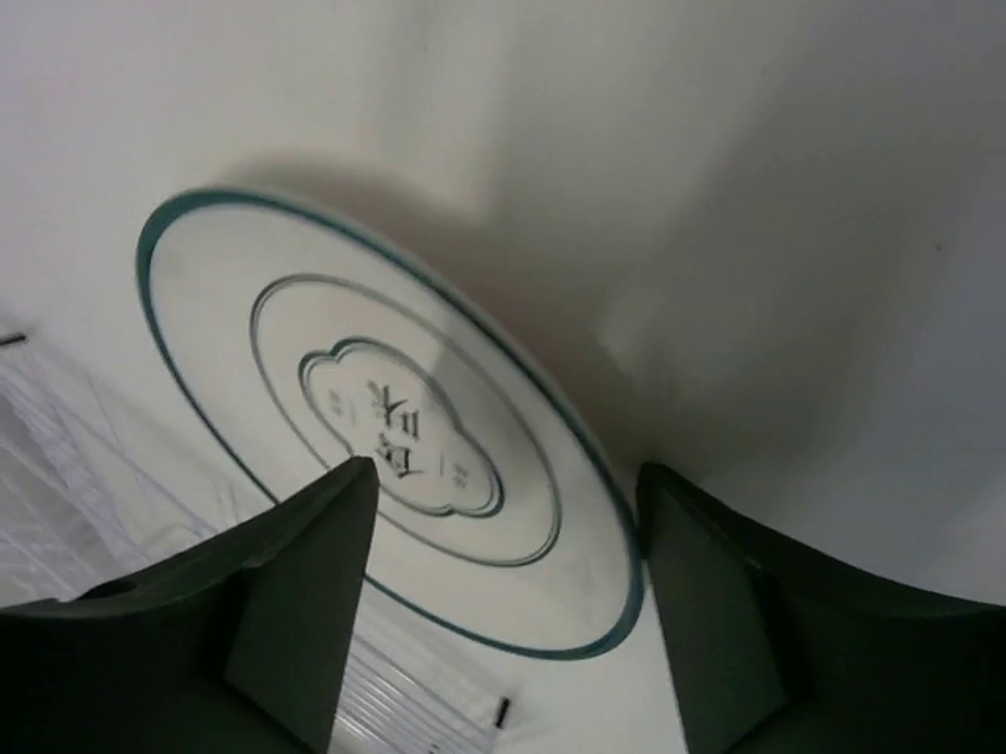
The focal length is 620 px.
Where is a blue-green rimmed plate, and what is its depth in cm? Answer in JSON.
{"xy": [316, 349], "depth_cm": 18.7}
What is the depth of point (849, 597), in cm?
6.7
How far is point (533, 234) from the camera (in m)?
0.118
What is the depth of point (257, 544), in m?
0.091
